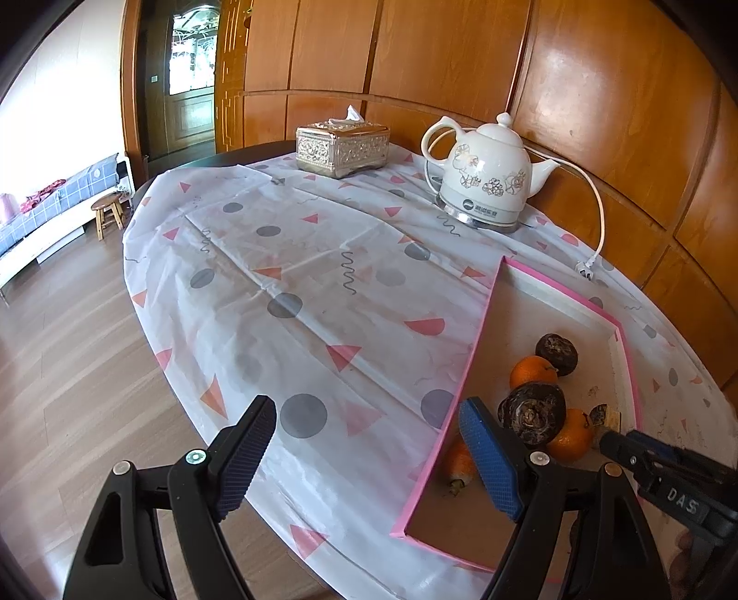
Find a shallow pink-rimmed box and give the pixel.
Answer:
(474, 362)

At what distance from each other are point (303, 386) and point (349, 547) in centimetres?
11.5

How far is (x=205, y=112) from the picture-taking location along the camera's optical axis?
264.3 centimetres

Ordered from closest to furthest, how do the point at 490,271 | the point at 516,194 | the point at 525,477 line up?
the point at 525,477, the point at 490,271, the point at 516,194

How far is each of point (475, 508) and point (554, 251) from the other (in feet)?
1.489

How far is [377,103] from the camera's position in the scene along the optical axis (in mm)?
579

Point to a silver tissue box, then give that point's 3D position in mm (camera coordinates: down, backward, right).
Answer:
[341,147], at (-320, -452, -47)

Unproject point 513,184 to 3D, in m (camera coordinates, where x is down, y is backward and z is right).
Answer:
(-0.210, -0.359, 0.227)

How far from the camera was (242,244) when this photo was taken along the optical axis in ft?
0.992

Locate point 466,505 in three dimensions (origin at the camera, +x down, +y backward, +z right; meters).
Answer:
(0.114, -0.141, 0.062)

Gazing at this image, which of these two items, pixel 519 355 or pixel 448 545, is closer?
pixel 448 545

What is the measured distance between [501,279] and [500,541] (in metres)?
0.274

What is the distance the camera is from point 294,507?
14.8cm

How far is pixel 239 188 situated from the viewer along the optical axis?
1.408 feet

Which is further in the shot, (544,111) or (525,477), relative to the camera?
(544,111)

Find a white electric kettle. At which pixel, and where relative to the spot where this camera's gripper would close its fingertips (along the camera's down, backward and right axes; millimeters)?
(485, 179), offset (-250, -236, 180)

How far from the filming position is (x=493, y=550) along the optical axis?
0.119 metres

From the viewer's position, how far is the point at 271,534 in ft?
0.468

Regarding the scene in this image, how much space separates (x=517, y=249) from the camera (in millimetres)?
369

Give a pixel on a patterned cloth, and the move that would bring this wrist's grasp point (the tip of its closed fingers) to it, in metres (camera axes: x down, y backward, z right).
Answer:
(300, 285), offset (-0.069, -0.133, -0.062)

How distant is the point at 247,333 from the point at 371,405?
4.48 inches
